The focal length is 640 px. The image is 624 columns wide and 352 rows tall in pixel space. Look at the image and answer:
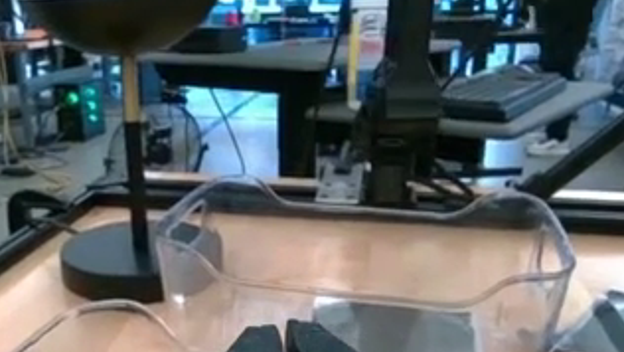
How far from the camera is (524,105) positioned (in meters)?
1.042

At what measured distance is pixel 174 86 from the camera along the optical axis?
1.341m

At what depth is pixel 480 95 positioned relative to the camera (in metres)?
1.054

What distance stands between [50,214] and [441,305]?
1.415 ft

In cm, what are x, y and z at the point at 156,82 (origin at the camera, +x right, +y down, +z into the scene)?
(-35.5, -21.2, 143.6)

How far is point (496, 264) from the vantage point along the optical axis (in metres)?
0.643

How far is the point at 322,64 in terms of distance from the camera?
1.155 metres

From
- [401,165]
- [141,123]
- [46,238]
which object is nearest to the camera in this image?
[141,123]

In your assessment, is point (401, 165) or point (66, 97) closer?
point (401, 165)

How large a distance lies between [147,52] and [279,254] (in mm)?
242

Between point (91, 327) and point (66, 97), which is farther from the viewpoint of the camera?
point (66, 97)

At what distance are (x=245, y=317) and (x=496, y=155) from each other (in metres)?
0.600

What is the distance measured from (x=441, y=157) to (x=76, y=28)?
0.653m

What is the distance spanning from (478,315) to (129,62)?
14.07 inches

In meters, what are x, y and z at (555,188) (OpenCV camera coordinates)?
(0.261, 0.016, 0.741)

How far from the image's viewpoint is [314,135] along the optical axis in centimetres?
107.4

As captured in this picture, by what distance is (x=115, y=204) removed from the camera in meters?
0.764

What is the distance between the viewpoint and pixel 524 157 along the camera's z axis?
990mm

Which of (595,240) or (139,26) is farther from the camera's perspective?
(595,240)

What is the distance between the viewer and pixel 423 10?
2.247 feet

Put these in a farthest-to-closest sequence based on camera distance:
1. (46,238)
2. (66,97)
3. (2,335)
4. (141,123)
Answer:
1. (66,97)
2. (46,238)
3. (141,123)
4. (2,335)

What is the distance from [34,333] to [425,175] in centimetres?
47.2

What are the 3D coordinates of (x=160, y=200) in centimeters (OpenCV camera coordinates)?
(-18.8, 3.0, 77.3)
